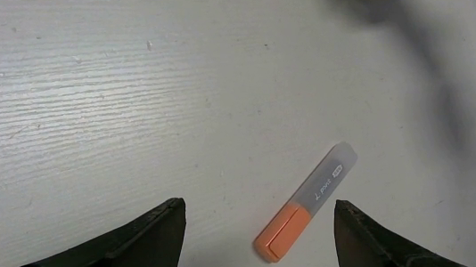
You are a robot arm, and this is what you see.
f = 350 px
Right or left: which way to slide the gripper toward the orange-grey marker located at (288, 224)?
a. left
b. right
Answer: b
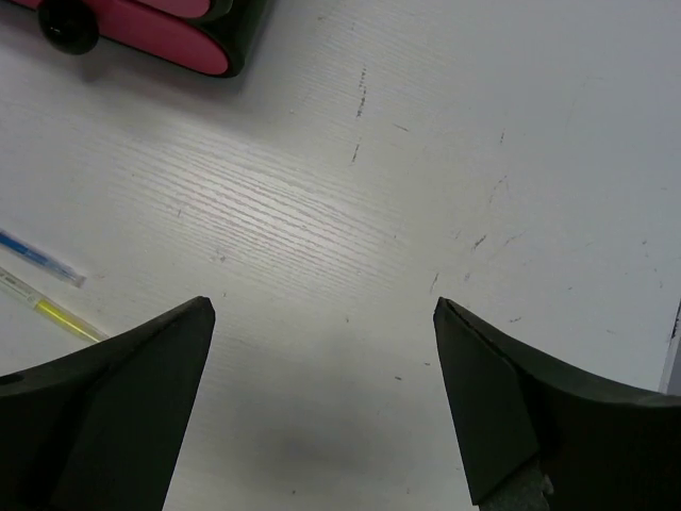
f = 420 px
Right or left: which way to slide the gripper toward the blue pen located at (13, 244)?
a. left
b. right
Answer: a
